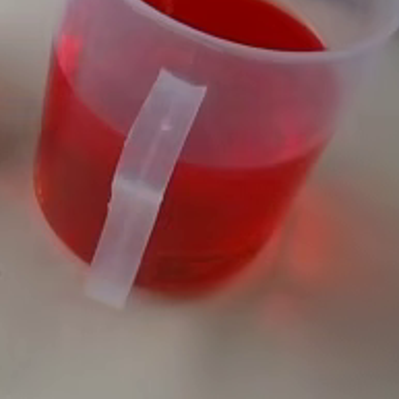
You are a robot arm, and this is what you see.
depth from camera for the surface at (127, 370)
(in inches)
9.3 inches.
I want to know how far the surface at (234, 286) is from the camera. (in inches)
10.4 inches.
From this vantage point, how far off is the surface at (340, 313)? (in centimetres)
26.9 centimetres.
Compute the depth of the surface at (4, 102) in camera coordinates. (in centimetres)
28.4 centimetres.
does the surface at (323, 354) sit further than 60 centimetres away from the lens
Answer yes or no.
No.
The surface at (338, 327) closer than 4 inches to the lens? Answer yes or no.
No.
